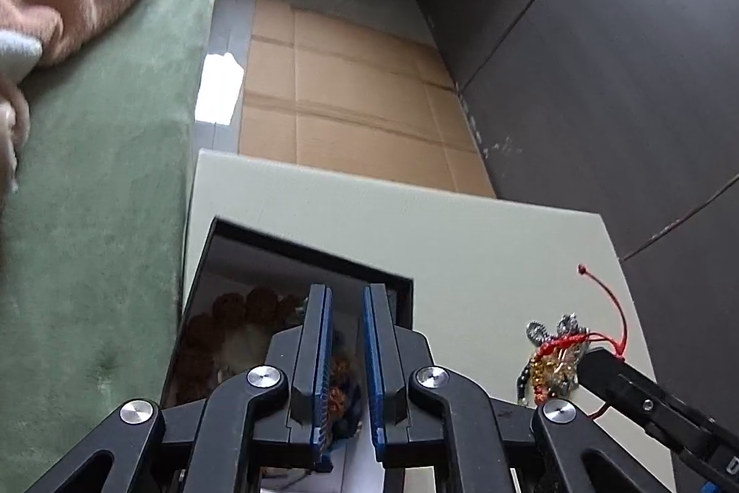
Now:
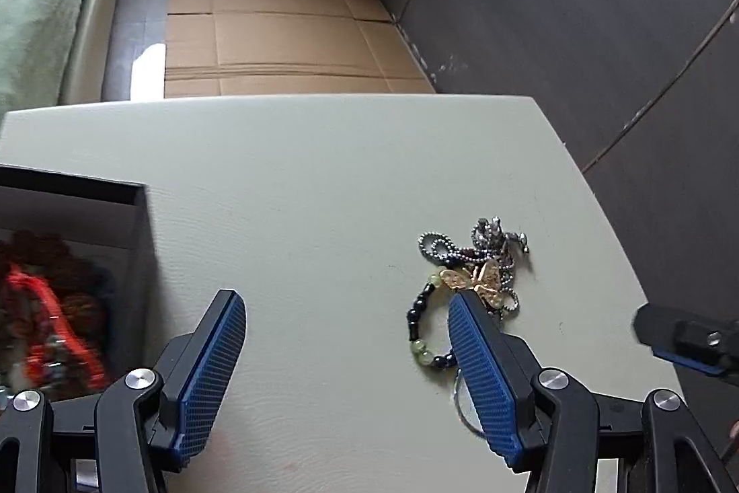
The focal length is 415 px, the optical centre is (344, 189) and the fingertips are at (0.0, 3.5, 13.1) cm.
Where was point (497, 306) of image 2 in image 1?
[571, 380]
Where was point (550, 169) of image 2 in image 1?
[607, 279]
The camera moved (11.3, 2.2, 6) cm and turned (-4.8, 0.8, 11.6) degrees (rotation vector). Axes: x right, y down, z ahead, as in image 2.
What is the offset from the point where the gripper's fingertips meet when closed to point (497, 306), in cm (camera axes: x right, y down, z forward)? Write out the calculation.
In image 1: (571, 380)
Lens distortion: too large to triangulate
Depth ~ 22.0 cm
Right of the camera ~ 8.8 cm
Down from the camera ~ 6.7 cm
Offset = (right, down, depth) - fingertips = (8.8, 6.7, 22.0) - (0.0, 3.5, 13.1) = (8.8, 3.2, 8.9) cm
Is that point where the fingertips would close? no
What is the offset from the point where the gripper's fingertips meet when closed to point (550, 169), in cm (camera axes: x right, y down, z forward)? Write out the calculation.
In image 1: (607, 279)
Lens distortion: too large to triangulate
Depth ~ 31.4 cm
Right of the camera ~ 17.1 cm
Down from the camera ~ -1.6 cm
Offset = (right, down, depth) - fingertips = (17.1, -1.6, 31.4) - (0.0, 3.5, 13.1) = (17.1, -5.1, 18.3) cm
Is that point where the fingertips would close? no
